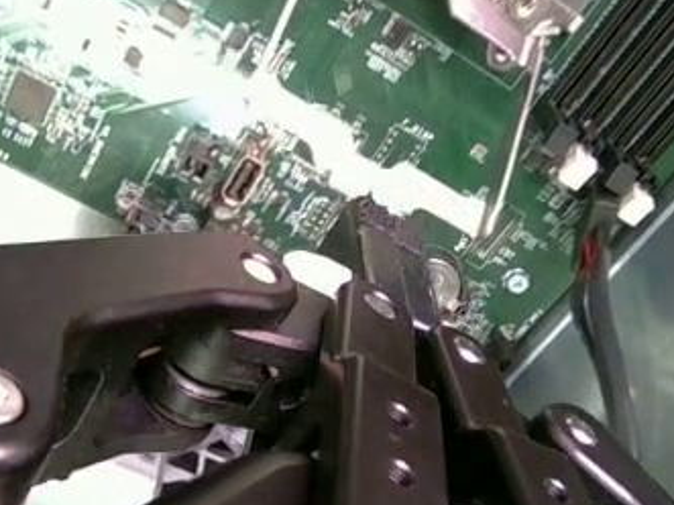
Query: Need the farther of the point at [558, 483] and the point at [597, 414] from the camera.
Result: the point at [597, 414]
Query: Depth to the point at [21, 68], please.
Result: 20.9 centimetres
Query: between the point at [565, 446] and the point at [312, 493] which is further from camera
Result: the point at [565, 446]
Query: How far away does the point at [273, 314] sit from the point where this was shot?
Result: 11.2 centimetres
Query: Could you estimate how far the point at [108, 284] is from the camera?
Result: 9.6 centimetres
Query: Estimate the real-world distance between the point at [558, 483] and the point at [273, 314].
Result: 4.4 centimetres
